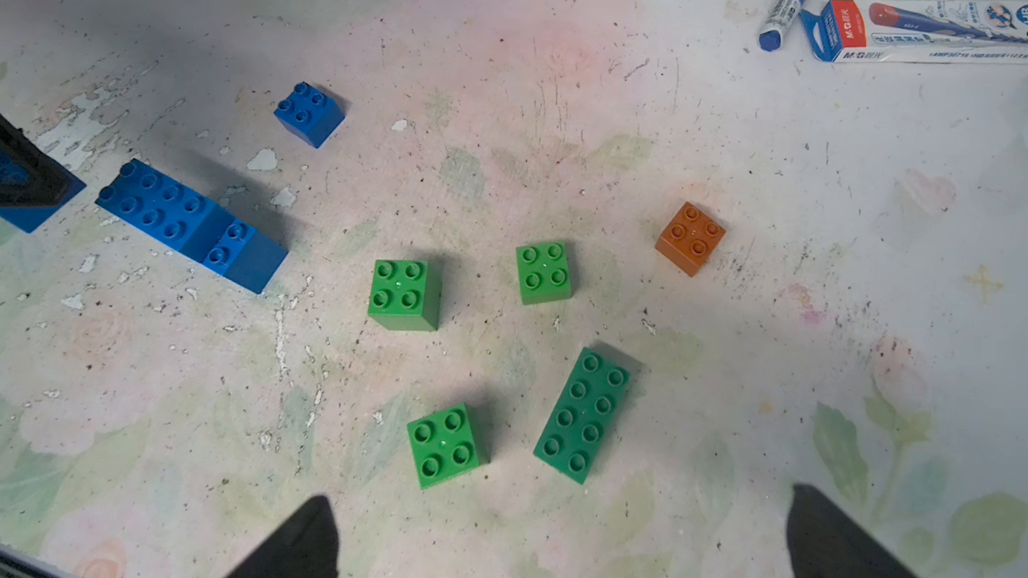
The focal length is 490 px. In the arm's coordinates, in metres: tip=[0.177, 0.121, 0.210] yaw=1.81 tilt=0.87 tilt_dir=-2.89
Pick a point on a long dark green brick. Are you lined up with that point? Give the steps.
Long dark green brick: at (584, 416)
Spot straight below the gripper: (558, 474)
Offset right in the picture ≈ 0.015 m
Offset up in the picture ≈ 0.027 m
Picture right, in the arm's axes = (cos(yaw), sin(yaw)) = (cos(1.81), sin(1.81)) = (-0.237, 0.972)
Picture up, in the arm's axes = (-sin(yaw), cos(yaw)) = (-0.972, -0.237)
Move = offset right · picture right + offset up · picture up = 0.015 · (-0.237, 0.972) + 0.027 · (-0.972, -0.237) = (-0.030, 0.008) m
Goal = tip + move = (0.177, 0.121) + (-0.030, 0.008) = (0.147, 0.129) m
Distance to move = √((-0.030)² + 0.008²) = 0.031 m
Lined up (within 0.02 m)? 0.031 ≥ 0.02, so no
